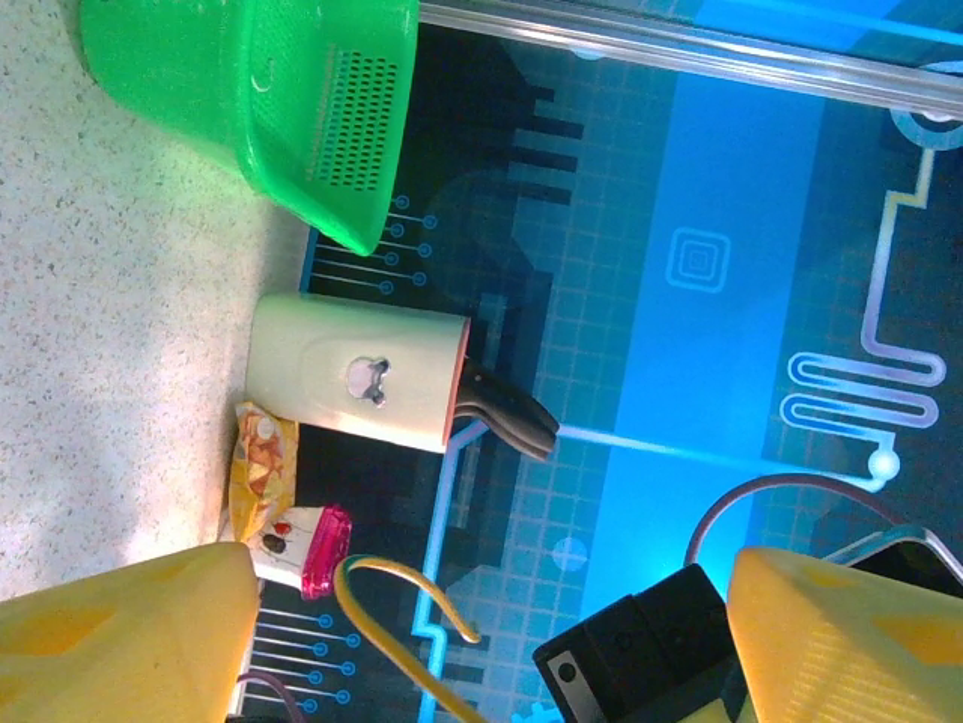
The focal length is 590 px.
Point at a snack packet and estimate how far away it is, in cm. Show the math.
Location: (265, 451)
Opposite edges: (258, 529), (267, 413)
Span in the image = √((267 − 258)² + (529 − 413)²) = 116 px
Actual span ≈ 10.9 cm
Distance = focal length × actual span / span in the image = 590 × 10.9 / 116 = 55.4 cm
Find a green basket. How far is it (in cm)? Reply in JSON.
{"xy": [289, 91], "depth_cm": 52.0}
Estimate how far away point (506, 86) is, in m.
0.745
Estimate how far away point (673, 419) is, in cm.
74.3
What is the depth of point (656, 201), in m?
0.744
